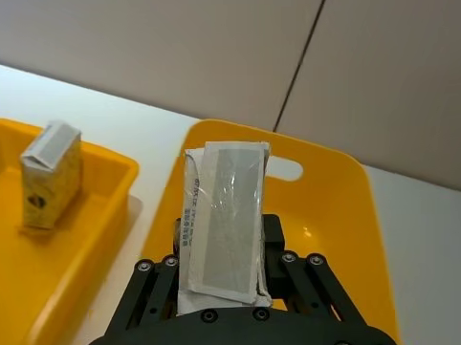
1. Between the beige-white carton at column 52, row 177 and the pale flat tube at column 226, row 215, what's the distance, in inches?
approximately 9.9 in
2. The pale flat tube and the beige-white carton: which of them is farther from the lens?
the beige-white carton
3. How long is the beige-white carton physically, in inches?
approximately 4.5 in
